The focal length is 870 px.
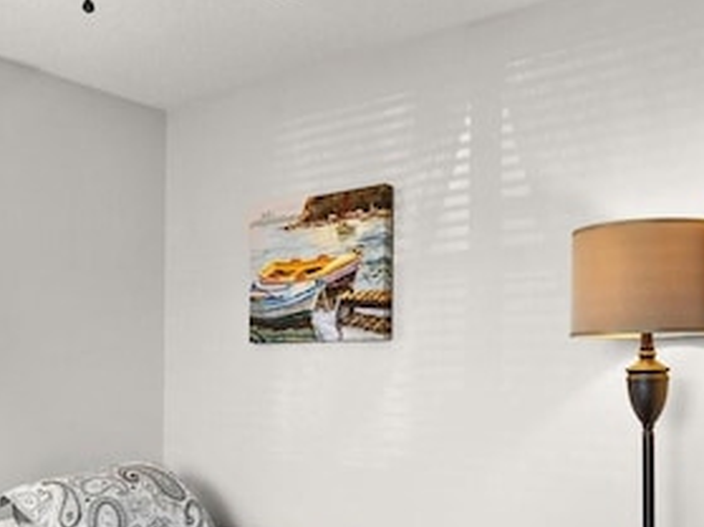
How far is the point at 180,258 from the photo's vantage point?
13.3 feet

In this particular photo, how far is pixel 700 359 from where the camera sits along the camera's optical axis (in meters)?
2.50

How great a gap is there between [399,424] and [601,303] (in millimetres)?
1165

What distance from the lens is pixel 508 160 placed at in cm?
301

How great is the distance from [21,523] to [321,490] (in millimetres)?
1109

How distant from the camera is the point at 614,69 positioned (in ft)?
9.20

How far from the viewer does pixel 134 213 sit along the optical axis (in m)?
4.02

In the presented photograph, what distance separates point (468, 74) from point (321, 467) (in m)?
1.58

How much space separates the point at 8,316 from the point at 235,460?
107cm

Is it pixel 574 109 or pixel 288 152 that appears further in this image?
pixel 288 152

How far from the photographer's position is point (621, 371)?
2637mm

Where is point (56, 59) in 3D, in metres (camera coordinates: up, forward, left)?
(0.76, 3.59, 1.13)

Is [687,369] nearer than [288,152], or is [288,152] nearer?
[687,369]

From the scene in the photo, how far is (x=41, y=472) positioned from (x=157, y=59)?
5.59 ft

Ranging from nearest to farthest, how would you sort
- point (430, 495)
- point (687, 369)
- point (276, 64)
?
point (687, 369) → point (430, 495) → point (276, 64)

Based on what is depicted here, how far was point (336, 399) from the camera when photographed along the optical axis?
339 cm

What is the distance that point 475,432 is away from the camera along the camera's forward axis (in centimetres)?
296

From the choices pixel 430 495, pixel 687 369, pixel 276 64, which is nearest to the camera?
pixel 687 369

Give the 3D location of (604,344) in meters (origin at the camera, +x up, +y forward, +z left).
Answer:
(-0.26, 2.70, -0.80)

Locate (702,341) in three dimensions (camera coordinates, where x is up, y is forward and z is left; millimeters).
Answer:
(-234, 2499, -1039)

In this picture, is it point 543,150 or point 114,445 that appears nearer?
point 543,150

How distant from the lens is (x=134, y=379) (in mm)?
3913

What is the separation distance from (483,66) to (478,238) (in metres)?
0.59
